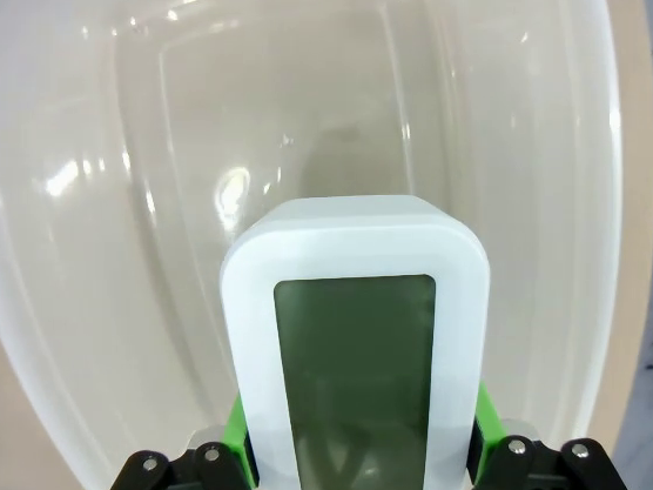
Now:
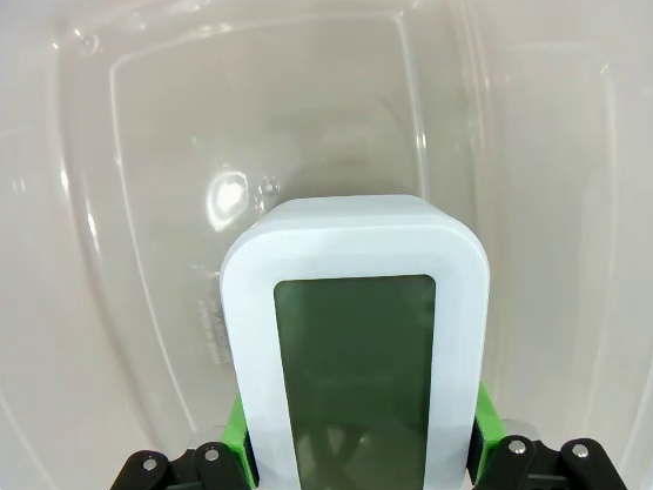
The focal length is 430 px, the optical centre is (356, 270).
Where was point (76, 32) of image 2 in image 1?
[132, 21]
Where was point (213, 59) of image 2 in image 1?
[240, 43]
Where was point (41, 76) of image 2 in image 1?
[97, 57]
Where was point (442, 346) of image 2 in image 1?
moved
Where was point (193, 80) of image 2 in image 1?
[224, 60]
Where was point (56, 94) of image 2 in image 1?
[111, 71]
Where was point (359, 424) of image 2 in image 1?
moved
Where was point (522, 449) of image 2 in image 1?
on the gripper
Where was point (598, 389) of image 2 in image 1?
[569, 319]
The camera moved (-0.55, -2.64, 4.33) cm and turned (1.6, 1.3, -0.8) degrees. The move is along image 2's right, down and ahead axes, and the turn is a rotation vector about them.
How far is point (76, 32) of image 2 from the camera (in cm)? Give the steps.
In image 1: (132, 21)
Lens distortion: too large to triangulate
Depth ~ 12.5 cm
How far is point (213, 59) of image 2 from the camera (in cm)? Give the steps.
In image 1: (240, 43)
Lens distortion: too large to triangulate
Depth ~ 13.7 cm
